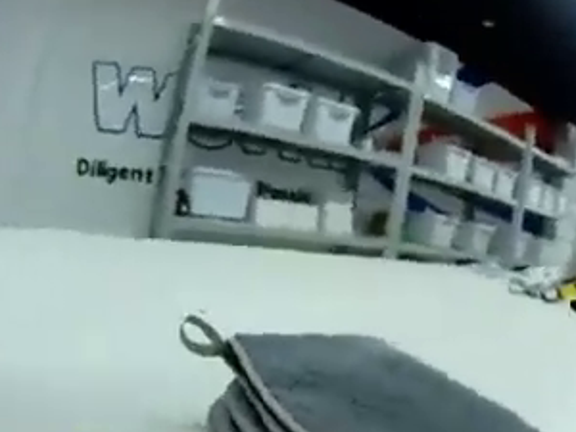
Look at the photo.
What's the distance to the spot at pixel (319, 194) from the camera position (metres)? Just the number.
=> 3.16
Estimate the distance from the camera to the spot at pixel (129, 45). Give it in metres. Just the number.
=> 2.42
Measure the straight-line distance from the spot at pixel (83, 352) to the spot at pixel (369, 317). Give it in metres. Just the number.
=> 0.42
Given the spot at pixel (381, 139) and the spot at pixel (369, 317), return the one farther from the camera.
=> spot at pixel (381, 139)
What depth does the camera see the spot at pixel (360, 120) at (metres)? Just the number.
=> 3.22
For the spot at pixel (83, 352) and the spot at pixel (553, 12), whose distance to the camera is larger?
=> spot at pixel (553, 12)
